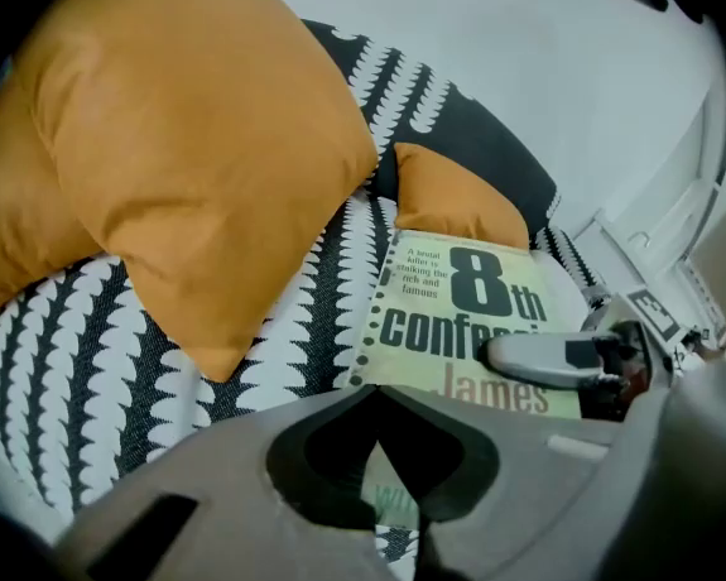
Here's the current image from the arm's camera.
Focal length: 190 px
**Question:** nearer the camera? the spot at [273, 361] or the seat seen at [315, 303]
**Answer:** The spot at [273, 361], by the look of it.

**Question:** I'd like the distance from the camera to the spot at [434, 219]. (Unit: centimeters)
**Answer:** That's 27.5 cm.

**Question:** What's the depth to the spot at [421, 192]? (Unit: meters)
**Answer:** About 0.270 m from the camera.

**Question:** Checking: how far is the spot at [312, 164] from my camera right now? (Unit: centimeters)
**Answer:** Roughly 13.9 cm.

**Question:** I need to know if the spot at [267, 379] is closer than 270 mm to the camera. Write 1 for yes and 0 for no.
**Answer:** 1

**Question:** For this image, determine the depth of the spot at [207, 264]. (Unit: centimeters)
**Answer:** Somewhere near 8.3 cm.

